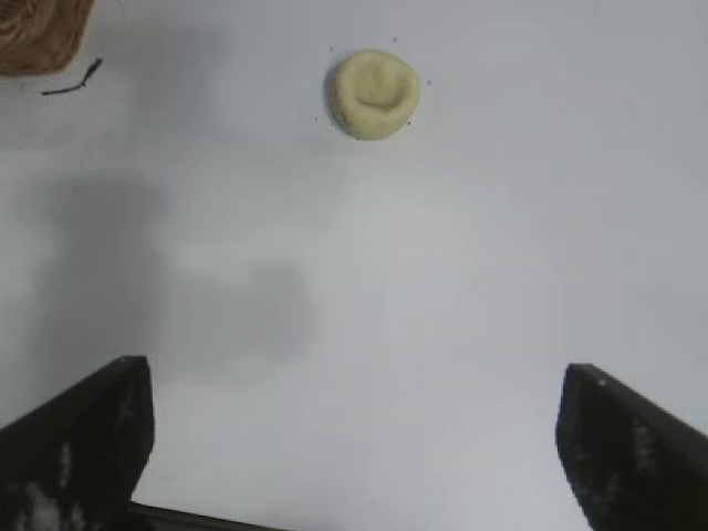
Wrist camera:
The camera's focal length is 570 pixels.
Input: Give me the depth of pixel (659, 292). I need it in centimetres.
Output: Roughly 37 centimetres.
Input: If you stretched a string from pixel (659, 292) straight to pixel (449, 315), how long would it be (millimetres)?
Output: Looks like 136 millimetres.
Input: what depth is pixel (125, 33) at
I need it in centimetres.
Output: I'd estimate 43 centimetres.
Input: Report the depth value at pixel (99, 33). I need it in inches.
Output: The camera is 17 inches from pixel (99, 33).
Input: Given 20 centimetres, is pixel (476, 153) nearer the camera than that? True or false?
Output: False.
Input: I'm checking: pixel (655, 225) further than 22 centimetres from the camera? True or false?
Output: True.
